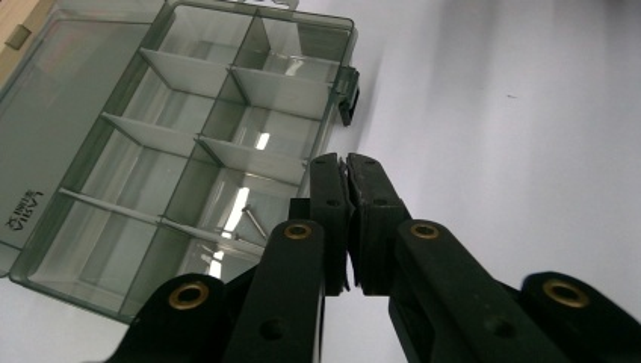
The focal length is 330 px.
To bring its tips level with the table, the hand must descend 86 mm.
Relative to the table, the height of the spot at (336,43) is 22 mm.
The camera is 194 mm above the table.
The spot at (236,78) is 34 mm above the table.
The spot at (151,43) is 37 mm above the table.
